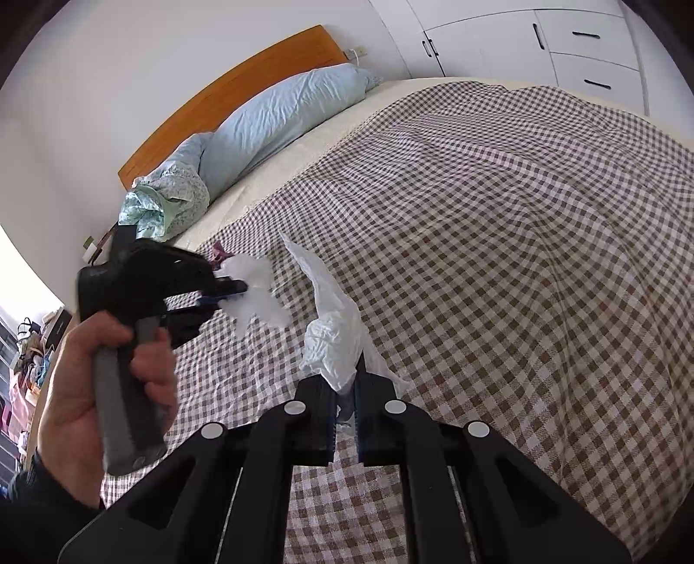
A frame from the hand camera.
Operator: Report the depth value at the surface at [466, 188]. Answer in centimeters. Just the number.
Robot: 26.5
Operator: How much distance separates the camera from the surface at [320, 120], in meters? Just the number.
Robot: 0.955
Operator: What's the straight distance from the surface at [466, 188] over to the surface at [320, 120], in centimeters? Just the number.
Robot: 93.6
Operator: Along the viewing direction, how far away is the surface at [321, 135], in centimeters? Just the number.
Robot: 79.5
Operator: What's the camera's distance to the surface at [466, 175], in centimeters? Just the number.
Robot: 27.8
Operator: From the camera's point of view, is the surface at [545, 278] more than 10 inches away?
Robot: No
